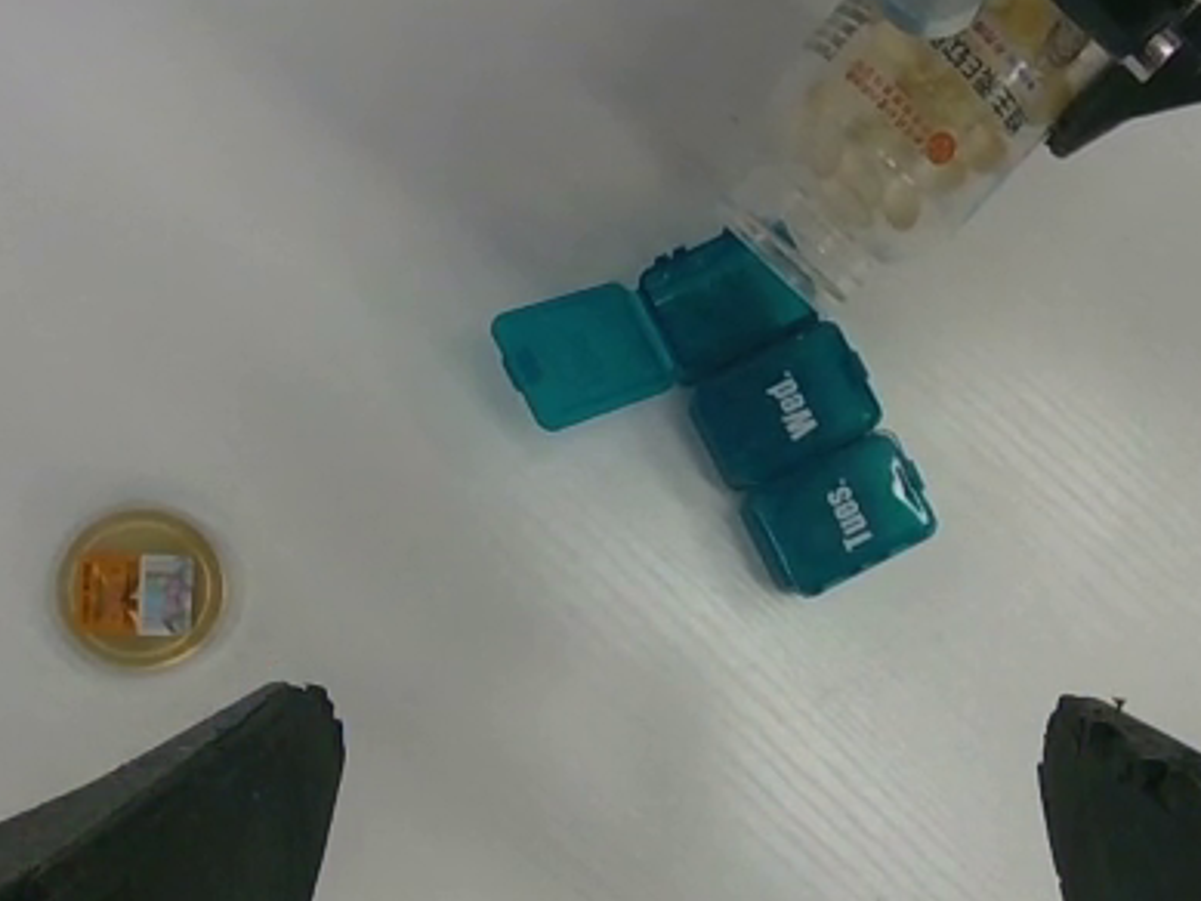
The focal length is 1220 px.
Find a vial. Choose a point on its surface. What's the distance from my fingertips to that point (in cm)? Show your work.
Where the fingertips would meet: at (685, 716), depth: about 14.9 cm
Vial: at (899, 128), depth: about 24.0 cm
Ahead = object depth - fingertip depth = 24.0 - 14.9 = 9.1 cm
Right of the fingertips: about 4.0 cm
Down from the fingertips: about -10.5 cm
Total distance = sqrt(ahead^2 + right^2 + down^2) = sqrt(9.1^2 + 4.0^2 + (-10.5)^2) = 14.5 cm
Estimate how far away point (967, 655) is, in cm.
31.0
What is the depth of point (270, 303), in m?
0.290
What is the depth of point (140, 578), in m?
0.270
